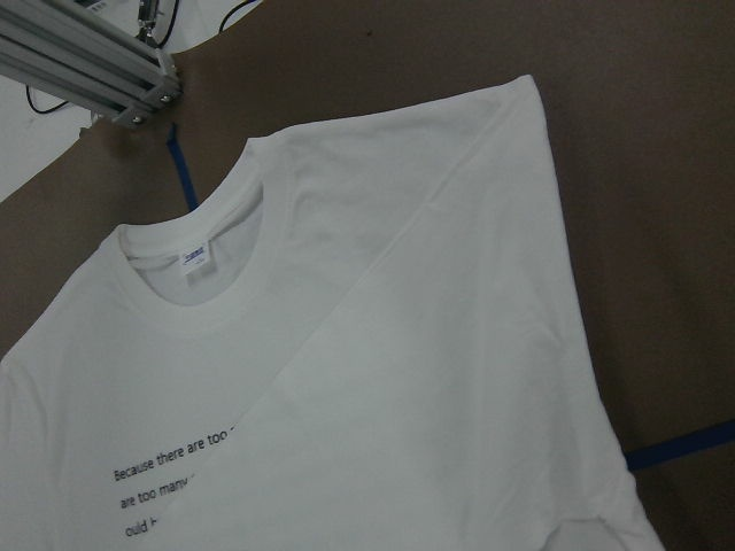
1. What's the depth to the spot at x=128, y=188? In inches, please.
Looking through the camera, the spot at x=128, y=188 is about 18.3 in away.
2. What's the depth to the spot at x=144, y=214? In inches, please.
Looking through the camera, the spot at x=144, y=214 is about 17.9 in away.
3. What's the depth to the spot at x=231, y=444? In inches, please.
Looking through the camera, the spot at x=231, y=444 is about 15.8 in away.
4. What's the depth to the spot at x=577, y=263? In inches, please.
Looking through the camera, the spot at x=577, y=263 is about 12.3 in away.
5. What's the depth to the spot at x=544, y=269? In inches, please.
Looking through the camera, the spot at x=544, y=269 is about 12.5 in away.
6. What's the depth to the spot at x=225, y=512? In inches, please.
Looking through the camera, the spot at x=225, y=512 is about 15.7 in away.
